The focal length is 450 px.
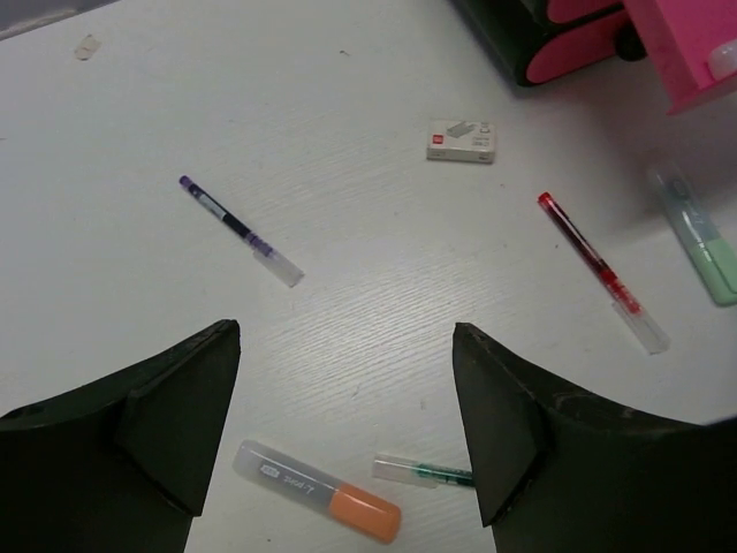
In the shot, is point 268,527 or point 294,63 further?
point 294,63

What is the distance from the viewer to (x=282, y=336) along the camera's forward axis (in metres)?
0.34

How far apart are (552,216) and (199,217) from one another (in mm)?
290

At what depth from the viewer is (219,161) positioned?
0.40 meters

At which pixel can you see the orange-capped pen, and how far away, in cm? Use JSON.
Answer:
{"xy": [316, 490], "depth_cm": 30.8}

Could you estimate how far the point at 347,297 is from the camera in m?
0.35

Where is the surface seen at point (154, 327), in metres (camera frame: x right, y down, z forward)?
(-0.162, 0.037, 0.356)

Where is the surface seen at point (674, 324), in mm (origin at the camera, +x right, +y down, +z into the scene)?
(228, 31, 324)

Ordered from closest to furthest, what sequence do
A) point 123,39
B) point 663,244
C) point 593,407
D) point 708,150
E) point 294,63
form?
point 593,407
point 663,244
point 708,150
point 294,63
point 123,39

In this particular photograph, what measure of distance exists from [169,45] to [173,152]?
5.10 inches

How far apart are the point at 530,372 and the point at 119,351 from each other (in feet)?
1.12

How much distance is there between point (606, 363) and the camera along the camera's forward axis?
319 mm

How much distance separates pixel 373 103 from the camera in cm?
40.7

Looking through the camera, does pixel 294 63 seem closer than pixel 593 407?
No

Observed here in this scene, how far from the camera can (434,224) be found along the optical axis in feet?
1.20

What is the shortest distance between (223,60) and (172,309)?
0.824 feet

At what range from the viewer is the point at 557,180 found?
1.208 ft

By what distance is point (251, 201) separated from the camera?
386mm
